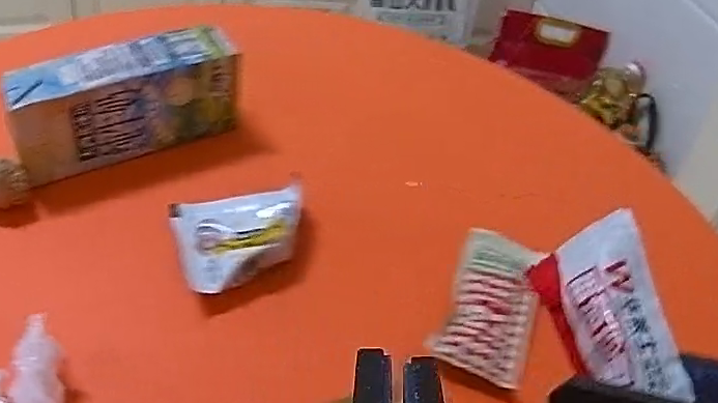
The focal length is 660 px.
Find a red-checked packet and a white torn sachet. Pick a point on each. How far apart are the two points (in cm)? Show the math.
Red-checked packet: pixel (488, 310), depth ≈ 28.5 cm
White torn sachet: pixel (239, 231), depth ≈ 28.8 cm
Difference in the image plane ≈ 11.5 cm
Depth difference = 28.8 - 28.5 = 0.3 cm
Distance = √(difference in the image plane² + depth difference²) = √(11.5² + 0.3²) = 11.5 cm
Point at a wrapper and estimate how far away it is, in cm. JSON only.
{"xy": [610, 304], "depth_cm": 17.3}
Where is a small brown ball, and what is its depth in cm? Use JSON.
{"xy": [3, 182], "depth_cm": 28.4}
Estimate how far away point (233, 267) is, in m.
0.274
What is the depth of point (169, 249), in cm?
29.0
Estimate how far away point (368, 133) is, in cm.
38.4
